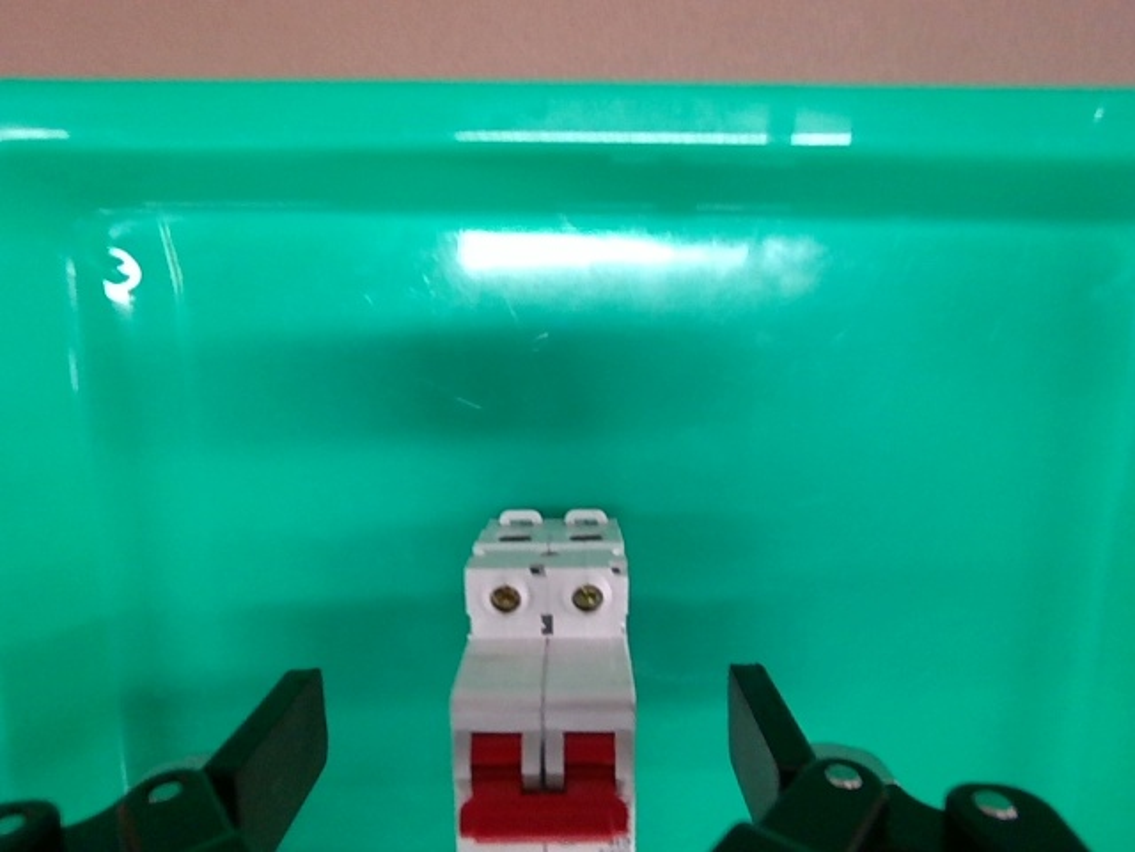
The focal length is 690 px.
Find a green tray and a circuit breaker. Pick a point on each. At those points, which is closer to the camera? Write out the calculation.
Green tray: at (853, 428), depth ≈ 18.7 cm
Circuit breaker: at (547, 686), depth ≈ 13.4 cm
Compare the depths: 13.4 < 18.7
Closer to the camera: circuit breaker
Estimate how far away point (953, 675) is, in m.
0.199
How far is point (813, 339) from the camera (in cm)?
18.3
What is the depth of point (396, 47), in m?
0.171
